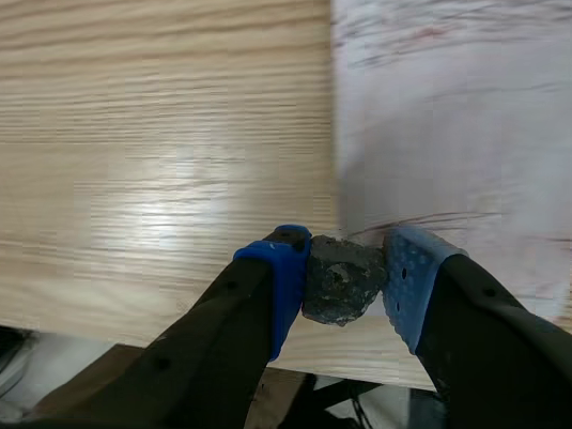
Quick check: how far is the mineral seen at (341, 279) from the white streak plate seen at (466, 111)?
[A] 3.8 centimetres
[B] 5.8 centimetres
[B] 5.8 centimetres
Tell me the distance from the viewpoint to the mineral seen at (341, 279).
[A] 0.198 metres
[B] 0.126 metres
[B] 0.126 metres
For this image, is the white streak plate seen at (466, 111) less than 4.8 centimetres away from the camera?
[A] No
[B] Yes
[A] No
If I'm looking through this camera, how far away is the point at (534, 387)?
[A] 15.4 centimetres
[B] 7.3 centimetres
[B] 7.3 centimetres
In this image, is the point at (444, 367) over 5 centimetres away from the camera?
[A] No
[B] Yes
[B] Yes
